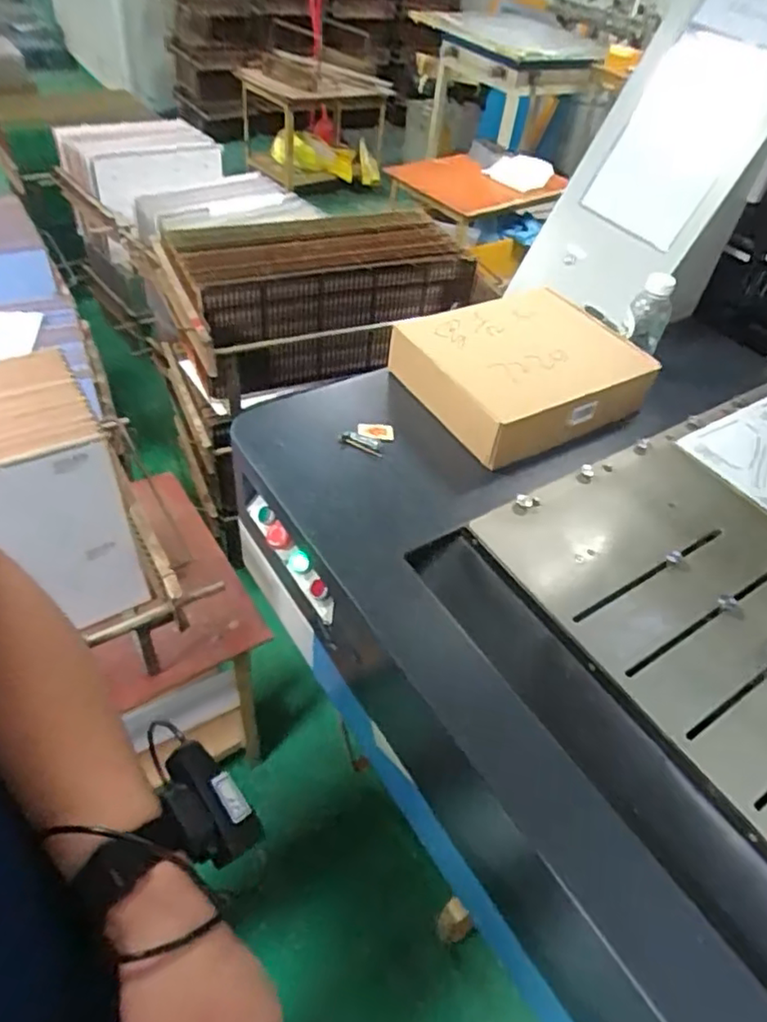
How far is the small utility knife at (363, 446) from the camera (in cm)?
90.8
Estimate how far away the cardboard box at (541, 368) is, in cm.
99.2
